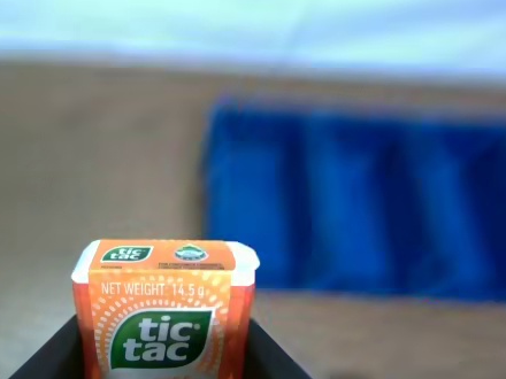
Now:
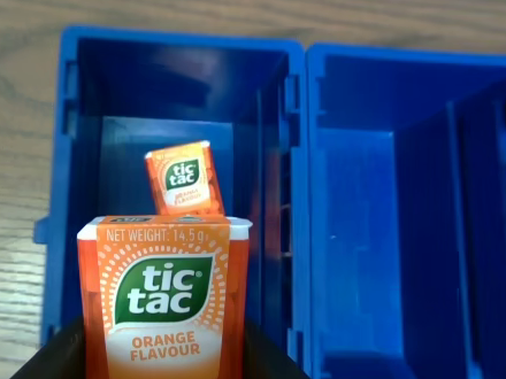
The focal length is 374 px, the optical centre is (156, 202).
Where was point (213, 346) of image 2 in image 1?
moved
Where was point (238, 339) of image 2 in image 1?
on the gripper
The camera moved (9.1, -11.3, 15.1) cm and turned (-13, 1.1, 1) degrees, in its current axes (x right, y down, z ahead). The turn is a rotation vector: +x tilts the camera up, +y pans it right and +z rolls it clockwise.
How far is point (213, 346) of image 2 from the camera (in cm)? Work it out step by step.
In image 1: it moved, so can't triangulate
Estimated depth ≈ 7.7 cm
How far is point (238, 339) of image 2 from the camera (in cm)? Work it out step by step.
In image 1: it moves with the camera, so can't triangulate
Estimated depth ≈ 7.8 cm
